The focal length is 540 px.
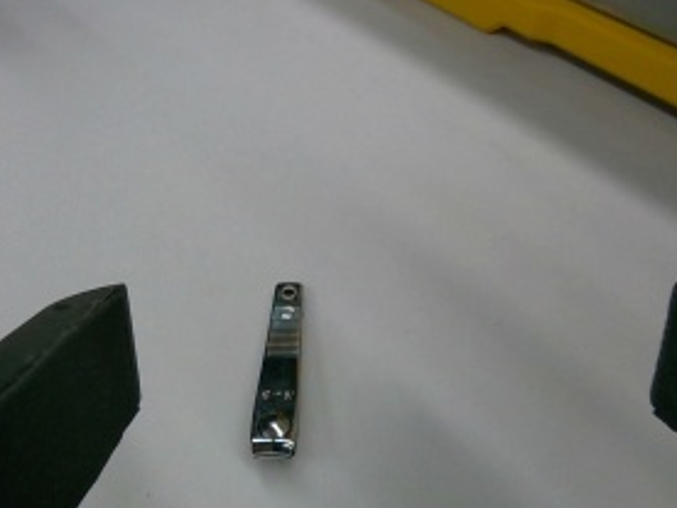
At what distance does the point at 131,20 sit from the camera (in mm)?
276

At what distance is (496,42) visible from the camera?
0.255 metres

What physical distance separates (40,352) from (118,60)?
225 millimetres

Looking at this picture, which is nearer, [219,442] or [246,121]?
[219,442]

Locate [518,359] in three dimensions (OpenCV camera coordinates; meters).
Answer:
(0.054, 0.032, 0.159)

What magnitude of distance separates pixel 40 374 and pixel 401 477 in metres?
0.102

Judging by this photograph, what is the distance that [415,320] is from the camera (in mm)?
168

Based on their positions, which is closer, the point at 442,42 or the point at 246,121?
the point at 246,121

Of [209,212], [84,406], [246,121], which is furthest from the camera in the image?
[246,121]

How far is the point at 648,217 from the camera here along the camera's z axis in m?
0.189

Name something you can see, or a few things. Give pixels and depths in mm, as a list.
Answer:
- small chrome nail clipper [275,369]: 152 mm

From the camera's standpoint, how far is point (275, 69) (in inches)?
9.73

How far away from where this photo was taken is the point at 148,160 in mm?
214

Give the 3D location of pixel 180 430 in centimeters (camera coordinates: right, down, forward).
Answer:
(-4.5, 5.0, 15.0)

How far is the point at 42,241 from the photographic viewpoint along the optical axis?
0.192 meters

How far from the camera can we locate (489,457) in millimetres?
142

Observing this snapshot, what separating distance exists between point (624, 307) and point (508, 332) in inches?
1.53

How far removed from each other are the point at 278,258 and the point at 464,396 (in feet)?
0.250
